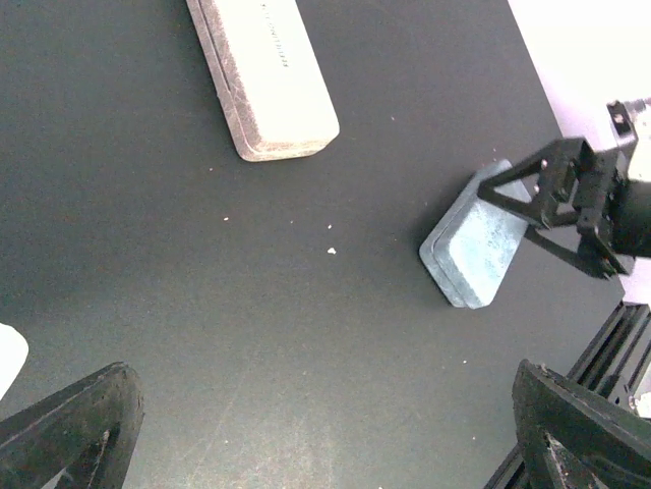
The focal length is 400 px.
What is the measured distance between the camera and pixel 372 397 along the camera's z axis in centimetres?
27.7

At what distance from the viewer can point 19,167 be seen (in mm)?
189

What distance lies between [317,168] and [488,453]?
10.85 inches

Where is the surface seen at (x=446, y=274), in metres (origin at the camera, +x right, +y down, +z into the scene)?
(0.099, 0.022, 0.329)

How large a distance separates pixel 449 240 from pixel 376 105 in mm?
136

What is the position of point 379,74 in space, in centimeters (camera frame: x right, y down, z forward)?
(5.0, -16.0, 36.8)

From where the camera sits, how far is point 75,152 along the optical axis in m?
0.204

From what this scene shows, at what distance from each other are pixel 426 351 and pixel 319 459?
0.402 ft

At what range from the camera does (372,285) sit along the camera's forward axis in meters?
0.302

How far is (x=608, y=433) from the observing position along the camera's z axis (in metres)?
0.063

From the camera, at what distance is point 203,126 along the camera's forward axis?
0.822ft

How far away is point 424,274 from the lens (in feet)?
1.112

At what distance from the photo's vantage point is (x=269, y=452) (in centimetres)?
22.6

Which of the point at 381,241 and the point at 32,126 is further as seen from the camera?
the point at 381,241

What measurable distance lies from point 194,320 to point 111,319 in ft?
0.137

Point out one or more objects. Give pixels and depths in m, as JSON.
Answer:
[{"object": "blue-grey case", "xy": [476, 247], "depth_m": 0.336}]

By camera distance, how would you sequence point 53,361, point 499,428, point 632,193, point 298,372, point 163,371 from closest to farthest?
point 53,361, point 163,371, point 298,372, point 632,193, point 499,428
